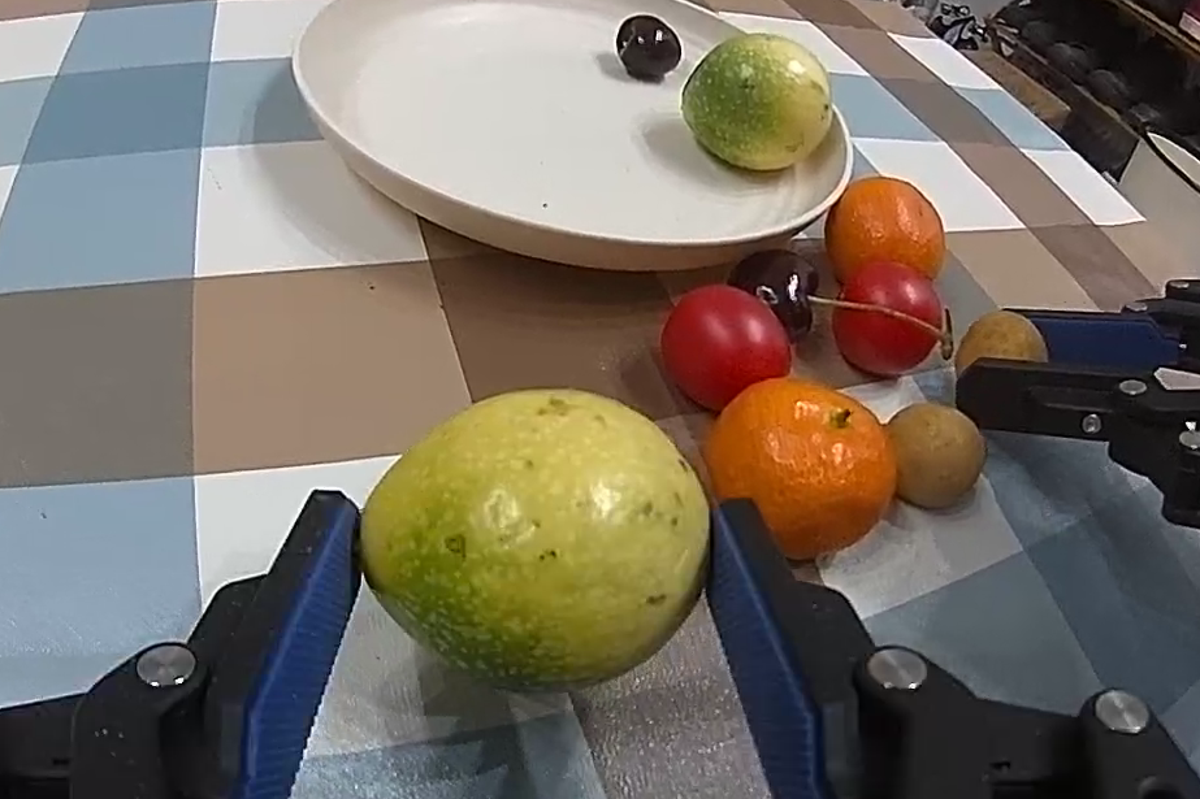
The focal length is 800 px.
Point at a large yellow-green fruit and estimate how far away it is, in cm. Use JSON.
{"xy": [534, 542], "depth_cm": 10.3}
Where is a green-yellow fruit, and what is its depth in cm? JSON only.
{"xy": [758, 101], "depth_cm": 28.9}
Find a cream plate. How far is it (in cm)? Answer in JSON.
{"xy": [476, 90], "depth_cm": 33.0}
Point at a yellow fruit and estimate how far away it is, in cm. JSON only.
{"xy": [939, 454], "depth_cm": 19.8}
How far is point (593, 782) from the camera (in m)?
0.144
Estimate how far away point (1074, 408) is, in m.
0.175
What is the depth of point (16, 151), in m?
0.261
